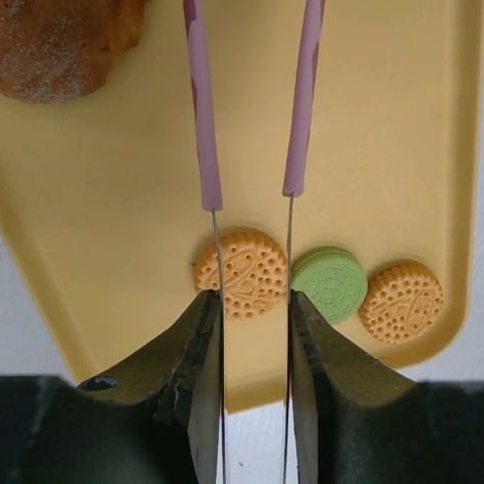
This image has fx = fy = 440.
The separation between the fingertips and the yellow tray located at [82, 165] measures 0.106 meters.
